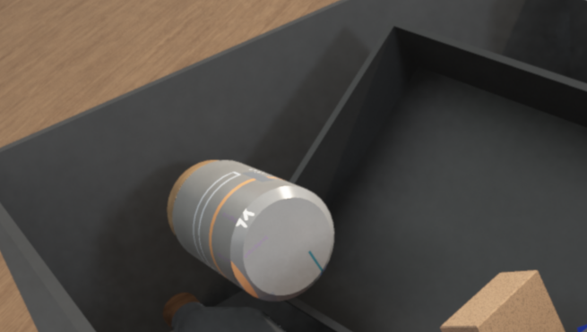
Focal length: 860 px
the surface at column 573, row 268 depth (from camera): 59.2 cm
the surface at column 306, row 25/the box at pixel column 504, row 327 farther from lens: the surface at column 306, row 25
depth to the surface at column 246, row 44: 67.5 cm
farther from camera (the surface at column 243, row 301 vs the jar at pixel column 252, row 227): the surface at column 243, row 301
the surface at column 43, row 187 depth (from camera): 62.4 cm
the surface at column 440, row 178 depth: 66.6 cm
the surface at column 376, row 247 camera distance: 66.4 cm
